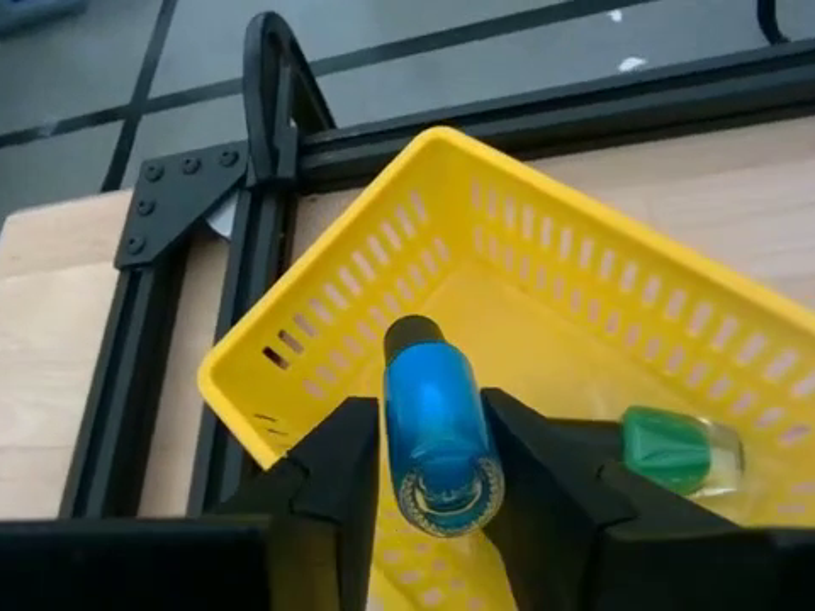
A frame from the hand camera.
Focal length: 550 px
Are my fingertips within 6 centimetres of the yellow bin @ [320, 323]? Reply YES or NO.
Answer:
NO
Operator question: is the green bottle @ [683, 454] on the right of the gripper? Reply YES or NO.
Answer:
YES
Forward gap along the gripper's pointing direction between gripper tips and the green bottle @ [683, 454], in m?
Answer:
0.036 metres
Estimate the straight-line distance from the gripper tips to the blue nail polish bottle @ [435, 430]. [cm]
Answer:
2.4 centimetres
